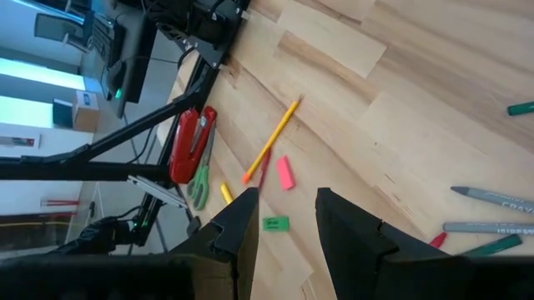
Distance from the fingertips to the grey crayon at 520,204: 22.2 cm.
